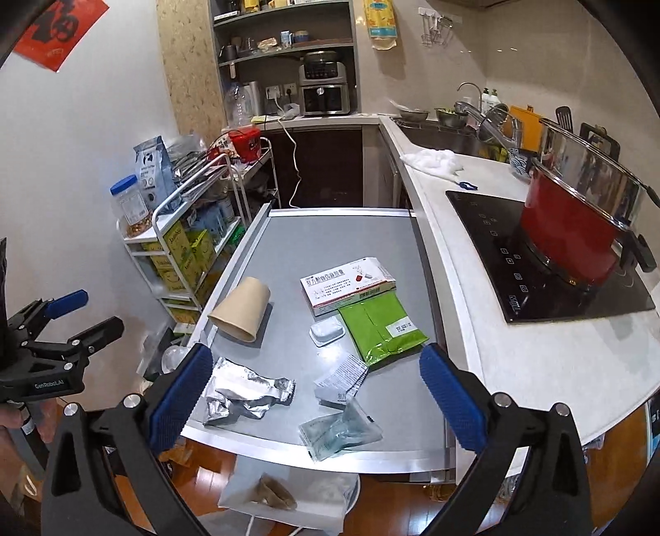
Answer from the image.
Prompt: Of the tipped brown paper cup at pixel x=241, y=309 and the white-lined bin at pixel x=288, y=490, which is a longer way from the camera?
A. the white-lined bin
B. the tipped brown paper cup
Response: A. the white-lined bin

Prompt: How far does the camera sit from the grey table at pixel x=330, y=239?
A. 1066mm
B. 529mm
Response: B. 529mm

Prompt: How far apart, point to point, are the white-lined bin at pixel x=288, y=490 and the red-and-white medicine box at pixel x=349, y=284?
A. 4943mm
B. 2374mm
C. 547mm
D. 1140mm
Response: C. 547mm

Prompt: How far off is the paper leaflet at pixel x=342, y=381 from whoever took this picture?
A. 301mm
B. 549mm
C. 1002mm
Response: A. 301mm

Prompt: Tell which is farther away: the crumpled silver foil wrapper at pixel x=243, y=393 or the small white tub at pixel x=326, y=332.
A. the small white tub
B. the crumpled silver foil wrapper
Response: A. the small white tub

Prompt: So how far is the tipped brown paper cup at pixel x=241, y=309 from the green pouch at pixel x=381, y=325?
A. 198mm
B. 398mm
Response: A. 198mm

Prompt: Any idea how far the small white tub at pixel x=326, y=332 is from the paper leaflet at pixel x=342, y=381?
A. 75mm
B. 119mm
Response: A. 75mm

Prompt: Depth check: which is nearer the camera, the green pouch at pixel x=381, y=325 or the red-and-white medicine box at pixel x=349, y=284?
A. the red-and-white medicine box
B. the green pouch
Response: B. the green pouch

